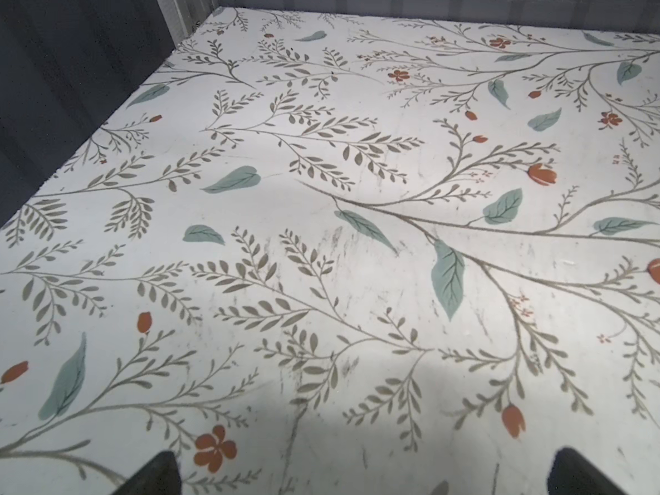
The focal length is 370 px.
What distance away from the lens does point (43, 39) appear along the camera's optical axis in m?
0.293

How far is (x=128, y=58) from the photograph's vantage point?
36.6 centimetres

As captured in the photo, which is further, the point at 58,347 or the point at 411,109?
the point at 411,109

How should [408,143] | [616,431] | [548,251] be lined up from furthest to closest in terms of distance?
[408,143] > [548,251] > [616,431]

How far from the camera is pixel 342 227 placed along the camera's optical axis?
0.193 m

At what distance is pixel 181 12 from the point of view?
407mm

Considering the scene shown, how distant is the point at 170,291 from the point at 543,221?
0.184m

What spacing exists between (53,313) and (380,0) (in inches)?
14.40

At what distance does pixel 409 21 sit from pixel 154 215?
0.262 meters

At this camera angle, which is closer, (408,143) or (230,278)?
(230,278)

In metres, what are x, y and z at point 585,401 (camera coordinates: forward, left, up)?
(0.130, -0.095, -0.054)

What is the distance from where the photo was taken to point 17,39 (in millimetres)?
277

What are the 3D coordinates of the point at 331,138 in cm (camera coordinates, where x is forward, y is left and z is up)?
(23.8, -0.2, 6.4)

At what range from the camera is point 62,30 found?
30.5 centimetres

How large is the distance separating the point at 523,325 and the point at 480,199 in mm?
71

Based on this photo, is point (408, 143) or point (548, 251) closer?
point (548, 251)

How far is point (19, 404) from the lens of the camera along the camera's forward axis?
0.156m

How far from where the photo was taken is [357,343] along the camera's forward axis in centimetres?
15.4

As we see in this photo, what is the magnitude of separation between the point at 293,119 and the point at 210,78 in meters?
0.086

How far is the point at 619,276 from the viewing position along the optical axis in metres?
0.158

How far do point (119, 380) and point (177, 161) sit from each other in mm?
128

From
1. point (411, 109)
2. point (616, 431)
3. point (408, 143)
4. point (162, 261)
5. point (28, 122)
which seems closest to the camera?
point (616, 431)

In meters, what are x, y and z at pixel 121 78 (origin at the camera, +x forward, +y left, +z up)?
(0.361, 0.185, 0.142)
